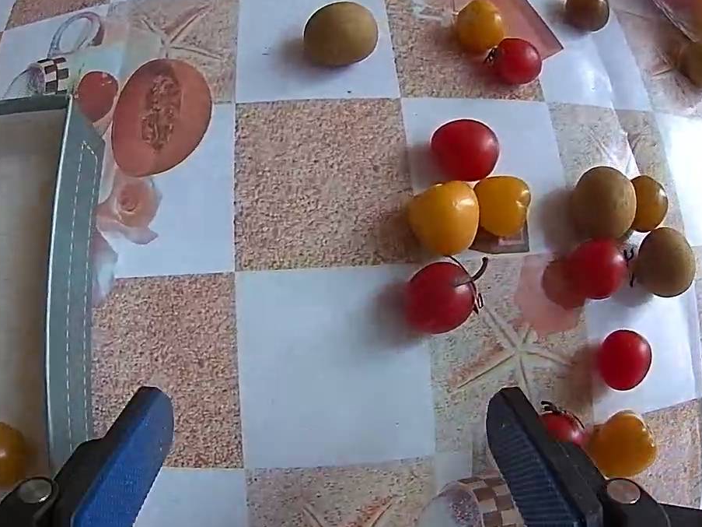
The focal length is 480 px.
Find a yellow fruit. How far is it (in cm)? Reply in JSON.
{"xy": [442, 215], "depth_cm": 14.8}
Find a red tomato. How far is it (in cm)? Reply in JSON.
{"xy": [464, 145], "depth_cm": 15.8}
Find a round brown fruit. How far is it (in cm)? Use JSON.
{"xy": [602, 201], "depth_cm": 15.0}
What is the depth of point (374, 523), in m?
0.145
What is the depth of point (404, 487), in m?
0.148
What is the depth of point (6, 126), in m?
0.147
